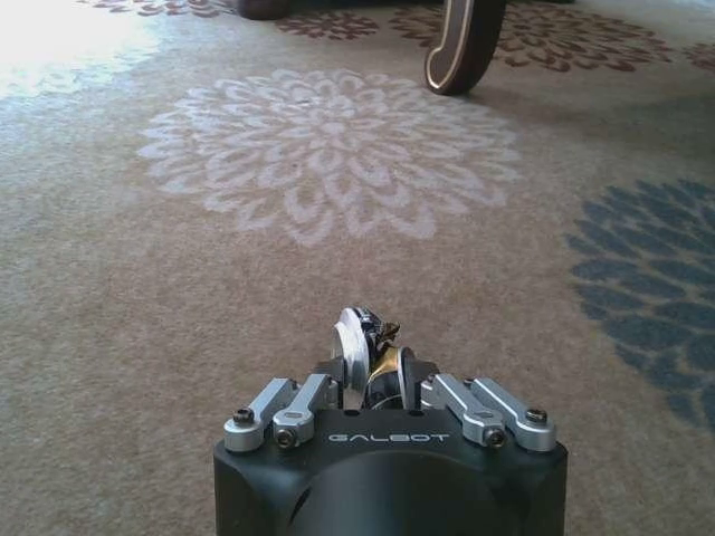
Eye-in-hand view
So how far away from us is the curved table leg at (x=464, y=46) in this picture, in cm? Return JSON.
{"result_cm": 56.0}
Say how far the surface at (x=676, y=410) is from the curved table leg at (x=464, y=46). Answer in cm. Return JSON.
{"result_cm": 48.5}
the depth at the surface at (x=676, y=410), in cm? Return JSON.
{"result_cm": 25.6}
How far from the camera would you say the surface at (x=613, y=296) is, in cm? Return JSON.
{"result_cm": 32.7}
